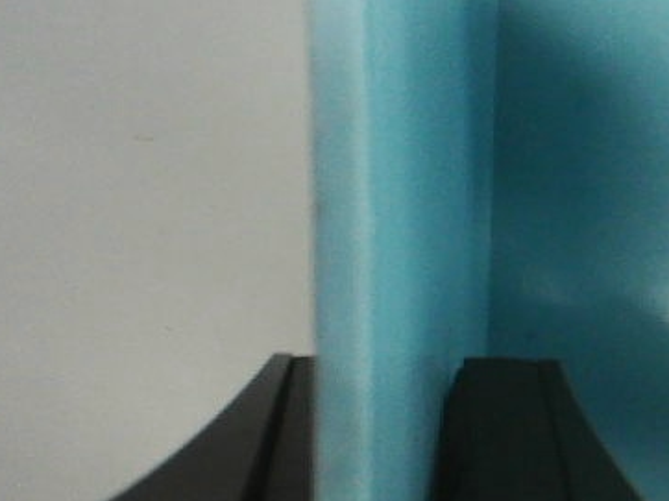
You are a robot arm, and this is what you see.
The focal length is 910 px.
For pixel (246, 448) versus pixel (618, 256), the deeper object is pixel (618, 256).
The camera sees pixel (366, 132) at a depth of 8 centimetres.
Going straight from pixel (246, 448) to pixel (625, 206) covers 8 centimetres.
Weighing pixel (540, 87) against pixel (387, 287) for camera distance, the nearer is pixel (387, 287).
